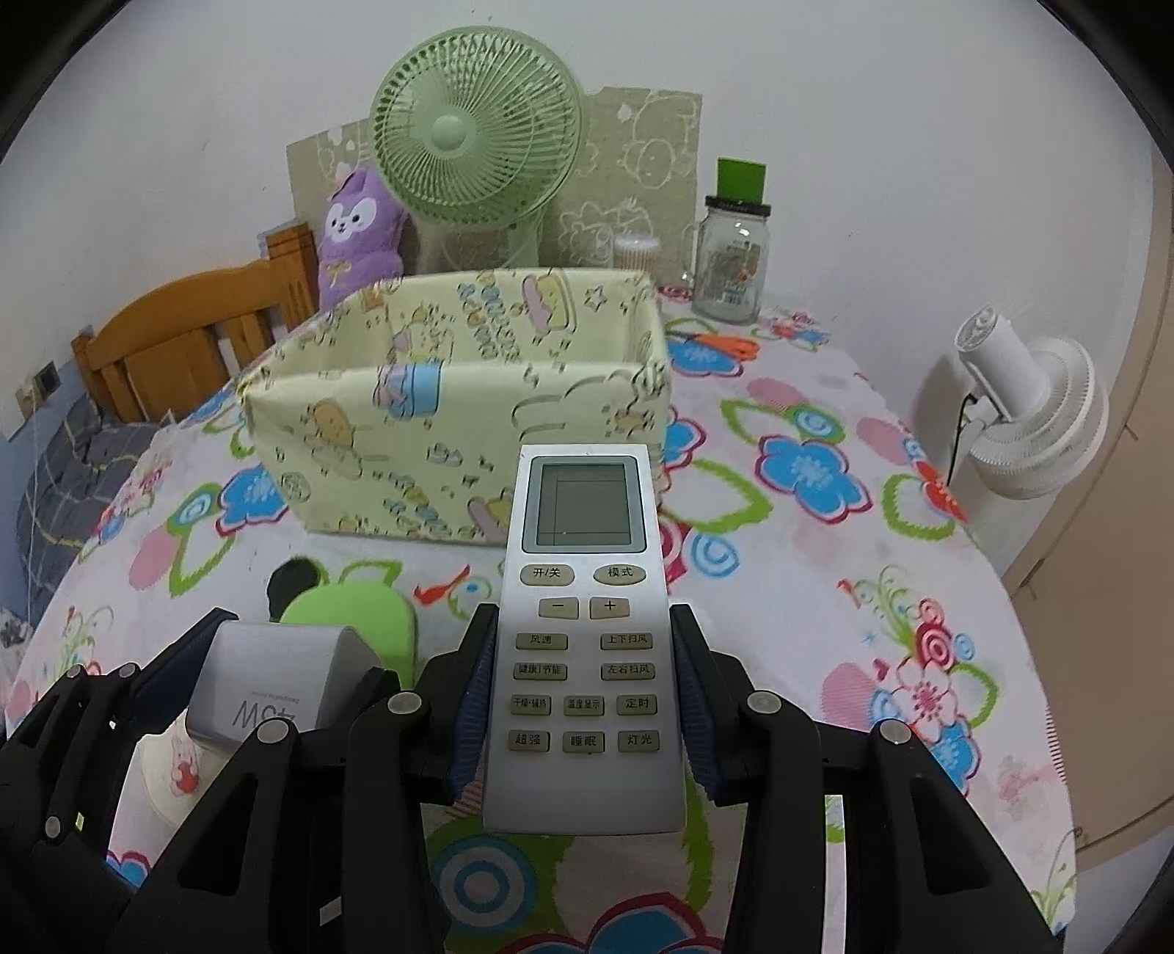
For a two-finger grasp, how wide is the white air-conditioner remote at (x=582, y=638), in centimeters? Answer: I'd say 4.2cm.
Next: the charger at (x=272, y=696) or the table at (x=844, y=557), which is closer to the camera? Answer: The charger.
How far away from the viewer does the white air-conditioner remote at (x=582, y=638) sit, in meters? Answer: That's 0.106m.
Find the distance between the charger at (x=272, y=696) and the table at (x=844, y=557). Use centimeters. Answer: It comes to 25.7cm.
